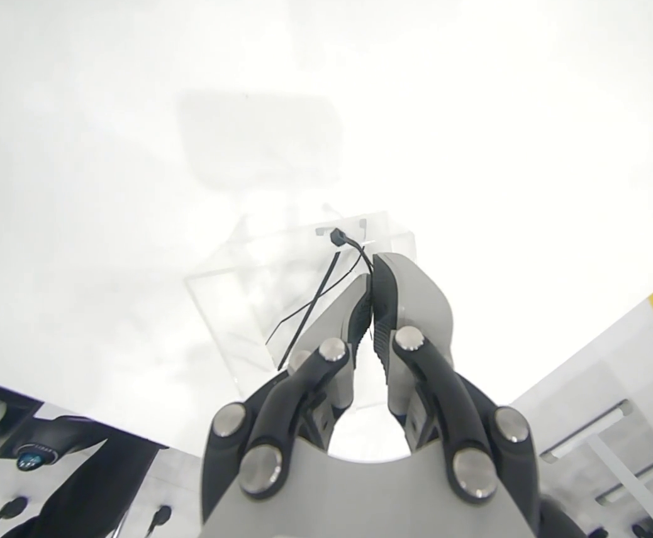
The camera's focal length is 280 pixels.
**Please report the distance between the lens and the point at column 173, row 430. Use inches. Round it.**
Its depth is about 8 inches.

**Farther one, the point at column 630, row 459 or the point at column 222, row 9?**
Farther: the point at column 630, row 459

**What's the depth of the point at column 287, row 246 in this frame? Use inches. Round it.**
6 inches from the camera.

